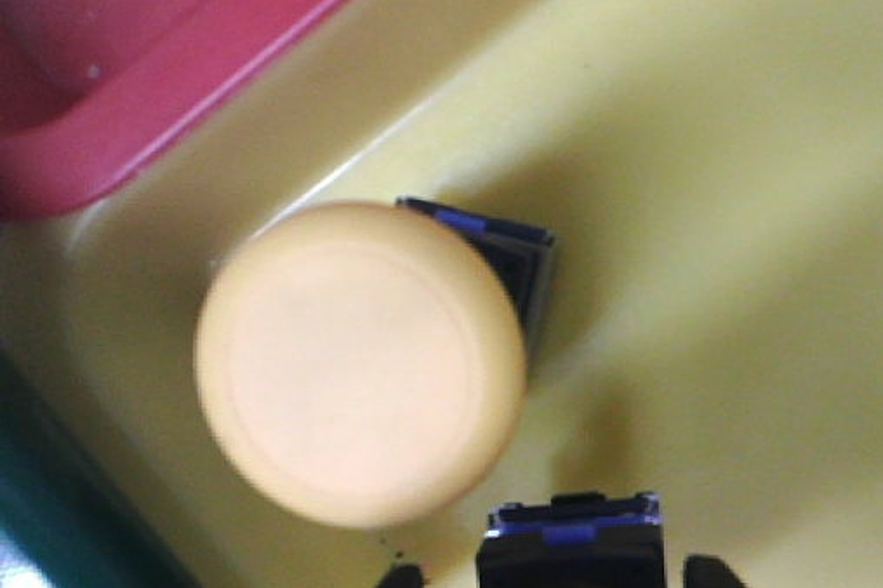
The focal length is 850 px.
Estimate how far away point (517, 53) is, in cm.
16.4
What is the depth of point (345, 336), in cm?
9.7
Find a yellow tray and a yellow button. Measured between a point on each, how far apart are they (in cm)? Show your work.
Yellow tray: pixel (828, 327), depth ≈ 17.0 cm
Yellow button: pixel (360, 355), depth ≈ 9.7 cm
Offset across the image ≈ 7.7 cm
Depth offset = 17.0 - 9.7 = 7.3 cm
Distance = sqrt(offset across the image^2 + depth offset^2) = sqrt(7.7^2 + 7.3^2) = 10.6 cm
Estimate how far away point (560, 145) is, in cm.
16.7
